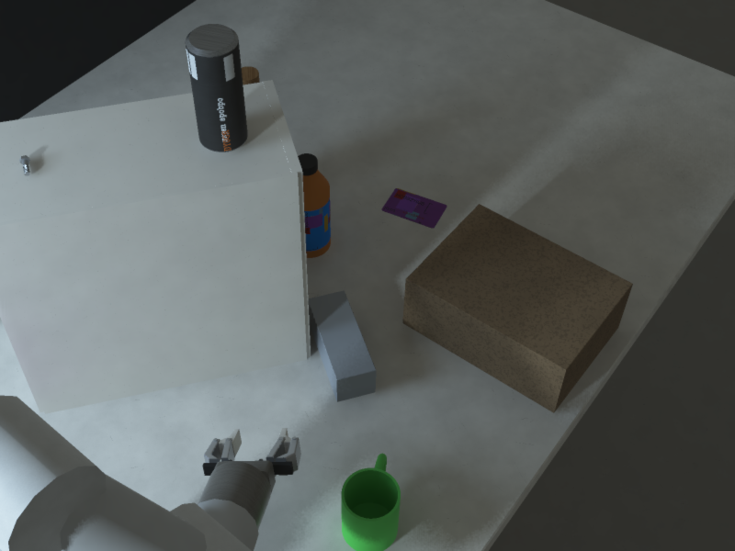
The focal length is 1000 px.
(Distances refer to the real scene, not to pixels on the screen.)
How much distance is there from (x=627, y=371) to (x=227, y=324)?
1.187 metres

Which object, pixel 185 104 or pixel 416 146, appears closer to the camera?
pixel 185 104

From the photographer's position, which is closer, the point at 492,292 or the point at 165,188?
the point at 165,188

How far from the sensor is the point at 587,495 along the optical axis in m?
1.952

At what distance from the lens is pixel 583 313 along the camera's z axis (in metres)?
1.258

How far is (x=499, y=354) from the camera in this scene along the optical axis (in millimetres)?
1264

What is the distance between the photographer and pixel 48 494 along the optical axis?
76.1cm

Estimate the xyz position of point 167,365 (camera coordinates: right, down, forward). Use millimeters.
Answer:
(-249, 112, 1250)

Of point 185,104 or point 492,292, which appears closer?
point 185,104

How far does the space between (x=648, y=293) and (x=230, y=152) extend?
64.7 cm

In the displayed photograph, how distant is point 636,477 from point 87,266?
4.228 feet

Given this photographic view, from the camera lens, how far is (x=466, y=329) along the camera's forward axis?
1.276 meters

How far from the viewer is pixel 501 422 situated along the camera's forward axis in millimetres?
1260

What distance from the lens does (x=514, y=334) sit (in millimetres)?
1234

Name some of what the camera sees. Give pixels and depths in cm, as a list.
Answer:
- mug (370, 502): 118.0 cm
- can (217, 86): 101.5 cm
- card (414, 208): 150.5 cm
- box (515, 305): 126.5 cm

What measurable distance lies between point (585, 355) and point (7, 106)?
38.64 inches

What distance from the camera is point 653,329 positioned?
7.297ft

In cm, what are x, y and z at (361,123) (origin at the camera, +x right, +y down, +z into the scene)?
(-1.0, -24.7, 163.1)
